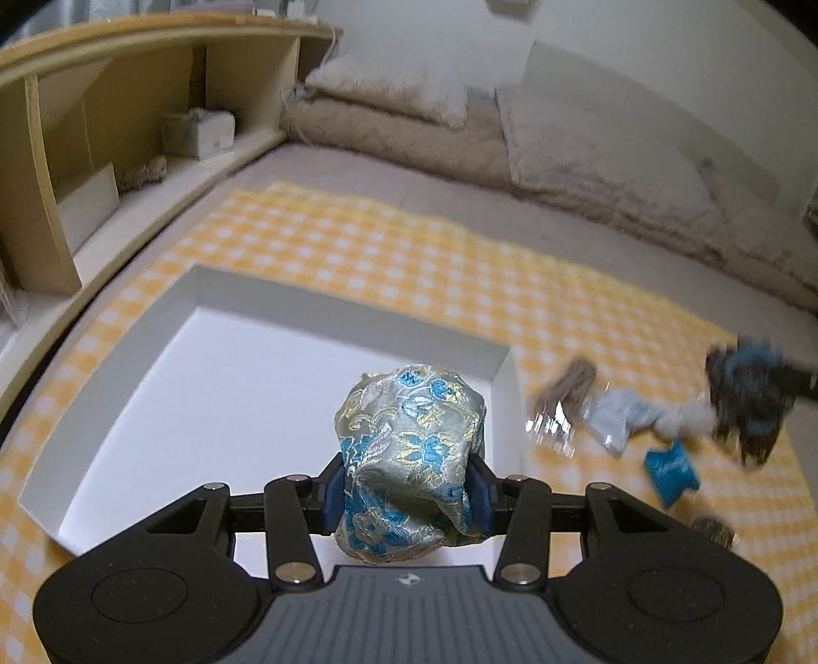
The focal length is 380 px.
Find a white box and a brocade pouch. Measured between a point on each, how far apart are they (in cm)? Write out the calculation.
White box: at (154, 368), depth ≈ 27.5 cm
Brocade pouch: at (409, 450), depth ≈ 12.1 cm
Difference in the image plane ≈ 22.2 cm
Depth difference = 27.5 - 12.1 = 15.4 cm
Distance = √(difference in the image plane² + depth difference²) = √(22.2² + 15.4²) = 27.0 cm
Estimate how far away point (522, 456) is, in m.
0.261
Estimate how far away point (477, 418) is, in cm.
13.7
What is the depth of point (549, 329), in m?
0.455
